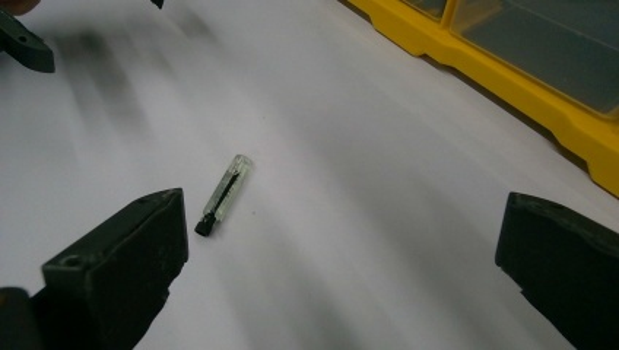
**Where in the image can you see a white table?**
(351, 219)

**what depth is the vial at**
about 18.4cm

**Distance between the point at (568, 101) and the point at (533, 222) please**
about 14.6cm

